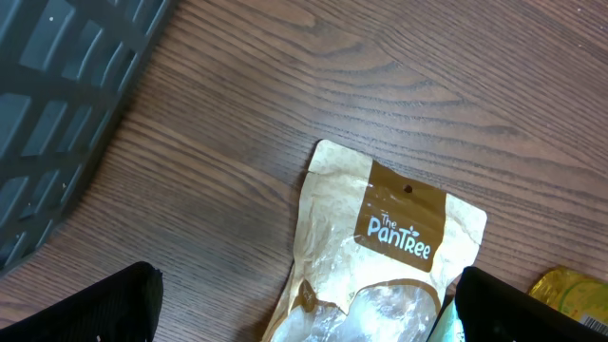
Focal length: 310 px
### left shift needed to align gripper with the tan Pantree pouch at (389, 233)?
no

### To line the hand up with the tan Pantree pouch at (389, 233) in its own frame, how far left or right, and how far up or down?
60 millimeters to the right, then 60 millimeters down

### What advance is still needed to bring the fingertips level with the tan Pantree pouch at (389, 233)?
103 millimeters

